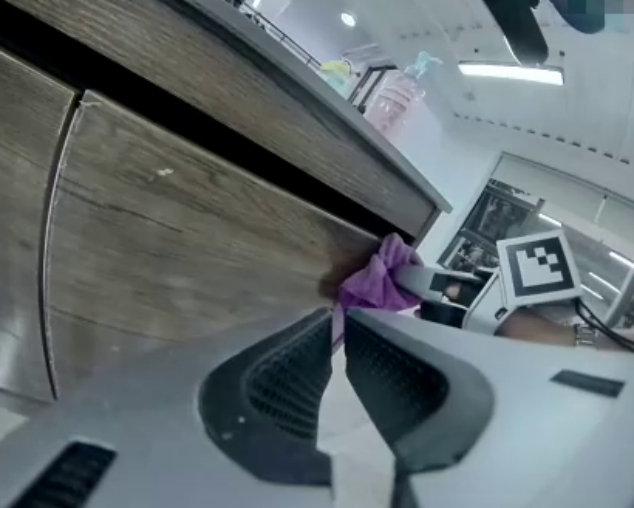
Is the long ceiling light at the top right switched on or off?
The ceiling light is switched on.
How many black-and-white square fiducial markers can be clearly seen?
There is one black-and-white square marker.
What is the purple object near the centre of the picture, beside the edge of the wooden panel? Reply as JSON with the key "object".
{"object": "cloth"}
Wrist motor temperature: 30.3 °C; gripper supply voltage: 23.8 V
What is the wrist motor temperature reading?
30.3 °C
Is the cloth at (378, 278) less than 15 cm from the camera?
Nope
